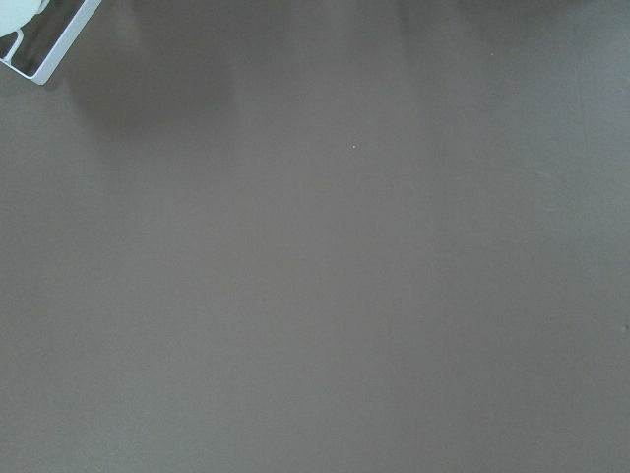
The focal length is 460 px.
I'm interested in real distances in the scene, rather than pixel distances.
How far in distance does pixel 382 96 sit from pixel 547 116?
0.423 feet

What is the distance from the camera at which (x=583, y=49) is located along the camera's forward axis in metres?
0.354

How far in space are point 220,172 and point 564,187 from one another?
263 mm

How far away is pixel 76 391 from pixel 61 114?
205 mm

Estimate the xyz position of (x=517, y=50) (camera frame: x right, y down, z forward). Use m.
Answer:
(0.155, -0.145, 0.351)

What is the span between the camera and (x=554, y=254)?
350 mm

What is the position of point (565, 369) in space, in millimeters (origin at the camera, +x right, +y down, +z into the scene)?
(191, 99, 349)

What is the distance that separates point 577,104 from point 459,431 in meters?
0.266

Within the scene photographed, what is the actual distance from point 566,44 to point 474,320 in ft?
0.738

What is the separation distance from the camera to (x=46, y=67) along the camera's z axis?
0.332 metres

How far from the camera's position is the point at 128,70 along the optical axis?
340mm

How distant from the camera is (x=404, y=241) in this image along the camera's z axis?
346 millimetres

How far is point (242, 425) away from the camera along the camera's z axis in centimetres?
34.0

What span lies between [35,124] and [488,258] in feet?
1.157

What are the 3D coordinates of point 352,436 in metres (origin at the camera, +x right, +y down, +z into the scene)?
(0.028, 0.147, 0.343)

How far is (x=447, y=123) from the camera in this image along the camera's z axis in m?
0.348

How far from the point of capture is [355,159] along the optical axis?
1.132 feet

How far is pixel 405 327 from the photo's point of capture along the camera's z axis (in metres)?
0.345
